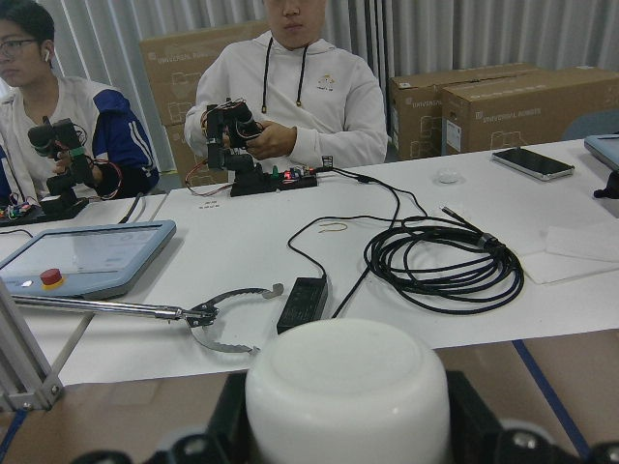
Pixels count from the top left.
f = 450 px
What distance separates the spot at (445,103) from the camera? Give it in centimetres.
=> around 260.0 centimetres
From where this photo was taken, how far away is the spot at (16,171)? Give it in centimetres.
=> around 134.5 centimetres
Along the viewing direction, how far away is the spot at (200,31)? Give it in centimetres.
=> around 249.6 centimetres
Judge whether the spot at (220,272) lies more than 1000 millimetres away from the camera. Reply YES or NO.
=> NO
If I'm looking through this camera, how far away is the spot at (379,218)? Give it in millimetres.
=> around 832 millimetres
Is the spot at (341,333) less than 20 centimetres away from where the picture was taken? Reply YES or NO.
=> YES
